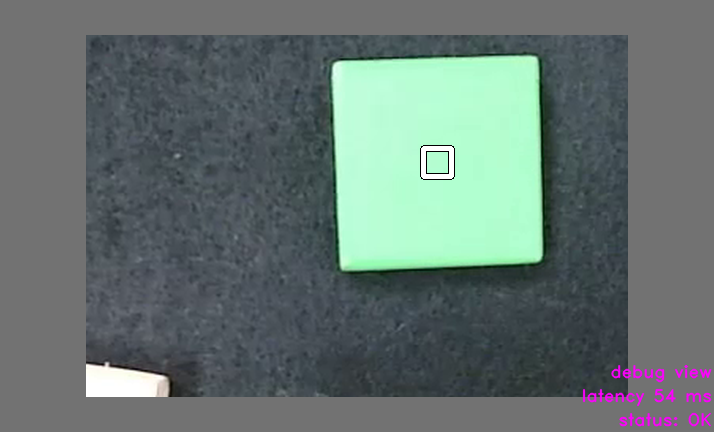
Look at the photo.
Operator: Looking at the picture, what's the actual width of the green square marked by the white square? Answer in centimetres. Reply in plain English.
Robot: The estimated width of the green square marked by the white square is 3.6 cm.
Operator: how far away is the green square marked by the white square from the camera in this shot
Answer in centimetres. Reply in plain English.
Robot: The green square marked by the white square has a depth from the camera of 12.4 cm.
